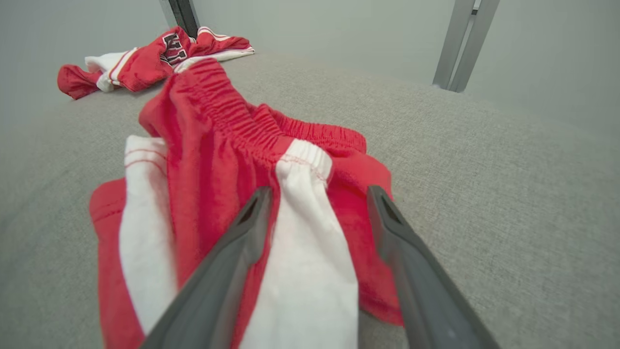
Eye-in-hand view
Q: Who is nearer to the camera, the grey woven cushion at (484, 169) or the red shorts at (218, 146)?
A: The red shorts.
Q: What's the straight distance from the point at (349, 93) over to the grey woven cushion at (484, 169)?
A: Approx. 17 centimetres.
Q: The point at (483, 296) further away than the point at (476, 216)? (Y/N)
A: N.
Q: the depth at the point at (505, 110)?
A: Approx. 26 centimetres.
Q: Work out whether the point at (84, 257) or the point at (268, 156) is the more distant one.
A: The point at (84, 257).
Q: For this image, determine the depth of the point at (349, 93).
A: Approx. 29 centimetres.
